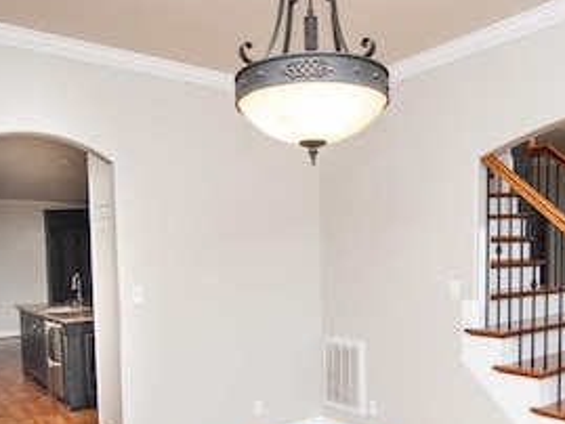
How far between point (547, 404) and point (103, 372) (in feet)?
9.75

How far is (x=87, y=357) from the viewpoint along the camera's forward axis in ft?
17.8

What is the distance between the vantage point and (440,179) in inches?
143

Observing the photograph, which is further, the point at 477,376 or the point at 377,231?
the point at 377,231

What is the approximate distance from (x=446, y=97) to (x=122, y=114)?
206cm

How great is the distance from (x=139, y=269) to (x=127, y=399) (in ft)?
2.81

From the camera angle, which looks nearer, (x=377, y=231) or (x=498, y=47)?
(x=498, y=47)

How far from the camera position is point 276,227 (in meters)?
4.33

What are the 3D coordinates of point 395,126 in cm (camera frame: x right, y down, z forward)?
(80, -56, 398)

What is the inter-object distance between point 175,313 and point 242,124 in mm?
1462

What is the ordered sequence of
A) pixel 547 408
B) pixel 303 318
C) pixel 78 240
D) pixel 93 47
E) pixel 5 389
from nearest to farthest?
1. pixel 547 408
2. pixel 93 47
3. pixel 303 318
4. pixel 5 389
5. pixel 78 240

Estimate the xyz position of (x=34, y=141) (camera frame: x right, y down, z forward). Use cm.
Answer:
(-238, -63, 563)

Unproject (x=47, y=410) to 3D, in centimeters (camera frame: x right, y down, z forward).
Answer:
(-232, 199, 535)

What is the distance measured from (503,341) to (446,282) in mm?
531

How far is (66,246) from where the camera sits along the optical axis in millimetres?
10140

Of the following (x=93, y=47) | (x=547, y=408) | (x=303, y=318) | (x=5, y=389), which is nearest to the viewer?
(x=547, y=408)

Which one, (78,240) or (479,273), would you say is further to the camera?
(78,240)

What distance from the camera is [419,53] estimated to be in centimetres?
376

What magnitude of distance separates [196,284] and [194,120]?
1135 mm

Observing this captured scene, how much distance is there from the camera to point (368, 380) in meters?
4.02

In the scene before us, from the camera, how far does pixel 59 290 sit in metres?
10.1

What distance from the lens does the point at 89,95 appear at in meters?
3.60

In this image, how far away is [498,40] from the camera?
10.9 feet
